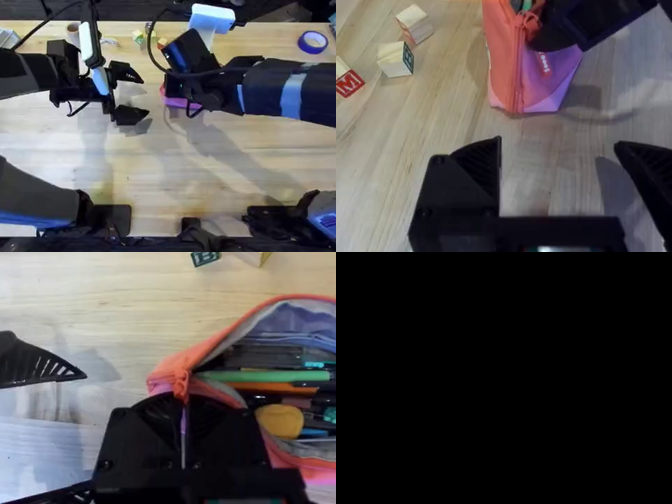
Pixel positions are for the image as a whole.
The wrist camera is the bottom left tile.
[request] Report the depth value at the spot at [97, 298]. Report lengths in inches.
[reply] Around 13 inches.
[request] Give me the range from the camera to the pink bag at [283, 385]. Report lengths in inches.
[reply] Maybe 8 inches.
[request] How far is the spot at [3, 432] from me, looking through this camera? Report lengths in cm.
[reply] The depth is 33 centimeters.
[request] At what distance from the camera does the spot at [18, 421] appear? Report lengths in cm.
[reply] Looks like 33 centimeters.
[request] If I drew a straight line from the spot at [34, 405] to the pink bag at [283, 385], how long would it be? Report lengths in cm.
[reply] Straight line: 29 centimeters.
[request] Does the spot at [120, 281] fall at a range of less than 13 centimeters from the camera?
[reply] No.
